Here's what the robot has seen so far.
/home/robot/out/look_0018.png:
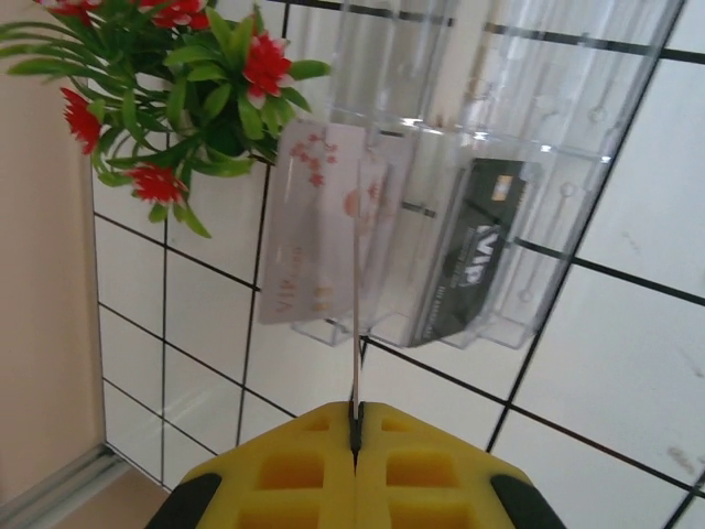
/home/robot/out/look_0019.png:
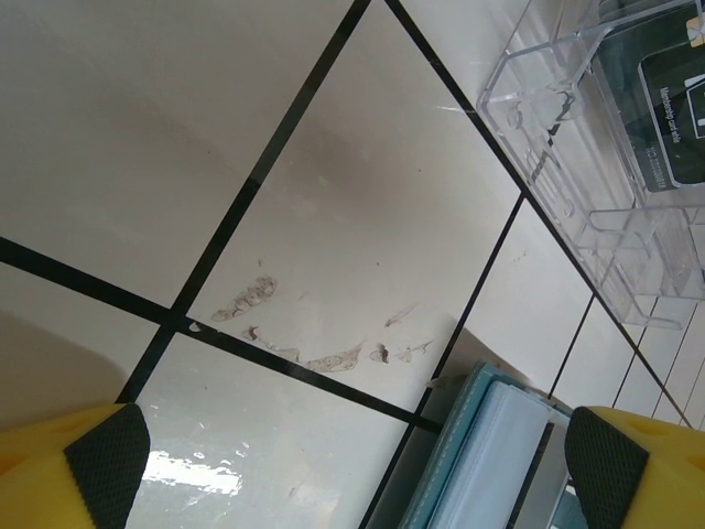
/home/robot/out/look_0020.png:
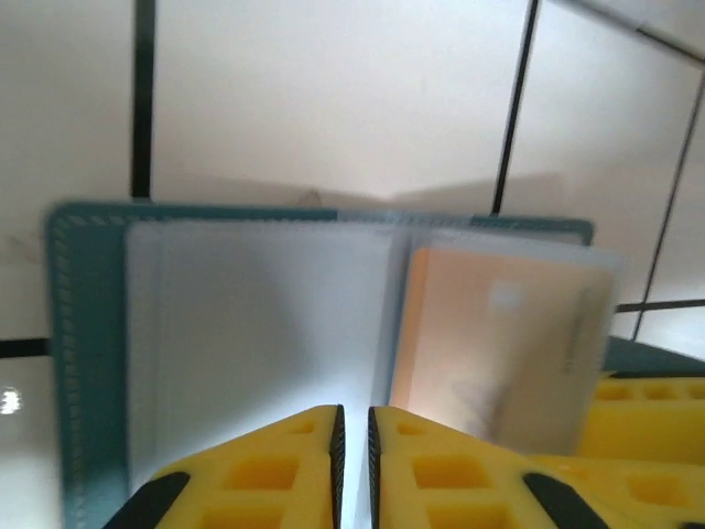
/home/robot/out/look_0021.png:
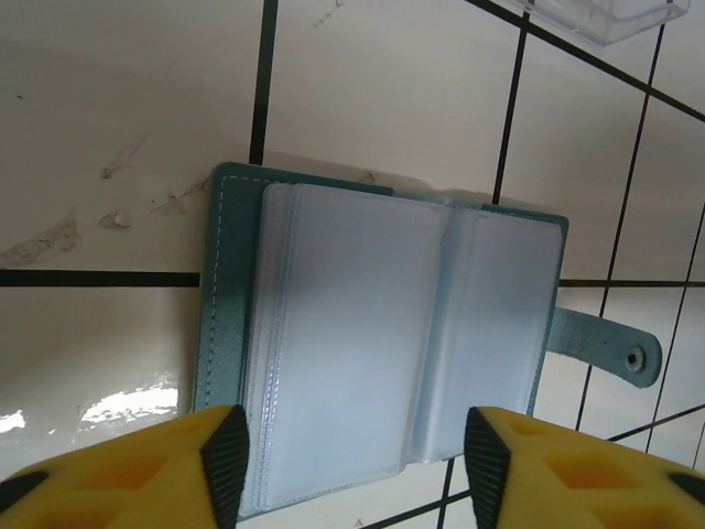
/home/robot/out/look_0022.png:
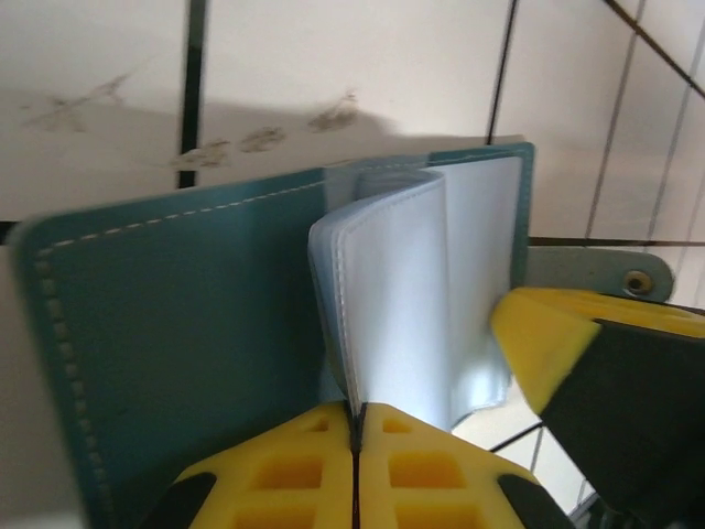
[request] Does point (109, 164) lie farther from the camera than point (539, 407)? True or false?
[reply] False
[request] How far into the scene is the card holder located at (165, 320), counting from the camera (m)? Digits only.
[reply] 0.079
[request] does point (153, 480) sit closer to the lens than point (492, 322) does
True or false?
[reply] True
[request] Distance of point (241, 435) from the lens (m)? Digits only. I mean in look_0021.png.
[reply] 0.091
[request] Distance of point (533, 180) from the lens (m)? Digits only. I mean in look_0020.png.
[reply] 0.139
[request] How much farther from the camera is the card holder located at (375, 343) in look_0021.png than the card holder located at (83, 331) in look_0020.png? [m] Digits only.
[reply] 0.052
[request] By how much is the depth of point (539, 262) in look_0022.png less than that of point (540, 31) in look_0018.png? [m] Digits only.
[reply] 0.032
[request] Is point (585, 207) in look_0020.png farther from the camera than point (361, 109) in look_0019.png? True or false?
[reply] True
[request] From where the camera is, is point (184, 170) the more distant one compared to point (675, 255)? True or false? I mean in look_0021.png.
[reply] False
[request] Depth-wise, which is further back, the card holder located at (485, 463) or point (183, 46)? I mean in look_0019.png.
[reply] card holder located at (485, 463)
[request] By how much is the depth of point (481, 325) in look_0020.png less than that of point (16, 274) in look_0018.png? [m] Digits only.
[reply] 0.293
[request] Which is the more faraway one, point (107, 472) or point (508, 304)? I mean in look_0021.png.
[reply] point (508, 304)
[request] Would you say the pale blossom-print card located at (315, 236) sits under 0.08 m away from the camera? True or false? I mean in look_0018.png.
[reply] False
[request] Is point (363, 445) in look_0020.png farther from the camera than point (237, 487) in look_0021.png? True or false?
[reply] True
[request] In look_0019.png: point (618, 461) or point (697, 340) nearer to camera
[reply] point (618, 461)
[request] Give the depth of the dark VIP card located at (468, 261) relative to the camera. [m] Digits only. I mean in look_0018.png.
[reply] 0.196
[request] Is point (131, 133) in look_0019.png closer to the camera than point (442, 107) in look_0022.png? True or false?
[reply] True
